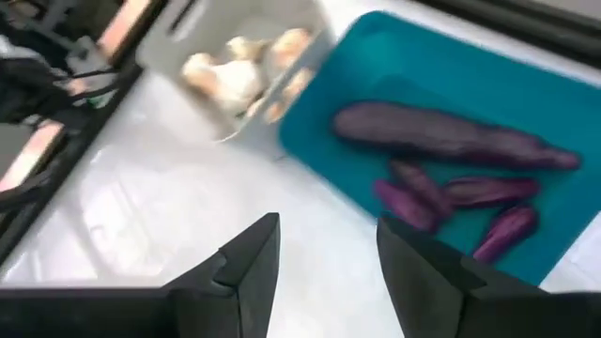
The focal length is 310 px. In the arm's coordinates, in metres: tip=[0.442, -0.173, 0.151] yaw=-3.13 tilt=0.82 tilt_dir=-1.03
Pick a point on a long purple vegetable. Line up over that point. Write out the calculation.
Long purple vegetable: pixel (406, 130)
Where the gripper would land: (408, 249)
Error right in the picture ~ 0.014 m
Error up in the picture ~ 0.082 m
Picture right, in the arm's axes = (cos(yaw), sin(yaw)) = (cos(-3.13), sin(-3.13)) = (-1.000, -0.012)
Picture up, in the arm's axes = (-sin(yaw), cos(yaw)) = (0.012, -1.000)
Move = error right * picture right + error up * picture up = 0.014 * (-1.000, -0.012) + 0.082 * (0.012, -1.000) = (-0.013, -0.082) m
New position = tip + move = (0.442, -0.173) + (-0.013, -0.082) = (0.429, -0.255) m
Distance to move = sqrt((-0.013)**2 + (-0.082)**2) = 0.083 m
Lined up before moving (within 0.02 m)? 0.083 >= 0.02, so no
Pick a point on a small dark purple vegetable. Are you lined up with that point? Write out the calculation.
Small dark purple vegetable: pixel (514, 224)
Where the gripper would land: (408, 249)
Error right in the picture ~ 0.069 m
Error up in the picture ~ 0.011 m
Picture right, in the arm's axes = (cos(yaw), sin(yaw)) = (cos(-3.13), sin(-3.13)) = (-1.000, -0.012)
Picture up, in the arm's axes = (-sin(yaw), cos(yaw)) = (0.012, -1.000)
Move = error right * picture right + error up * picture up = 0.069 * (-1.000, -0.012) + 0.011 * (0.012, -1.000) = (-0.069, -0.012) m
New position = tip + move = (0.442, -0.173) + (-0.069, -0.012) = (0.373, -0.185) m
Distance to move = sqrt((-0.069)**2 + (-0.012)**2) = 0.070 m
Lined up (within 0.02 m)? 0.070 >= 0.02, so no
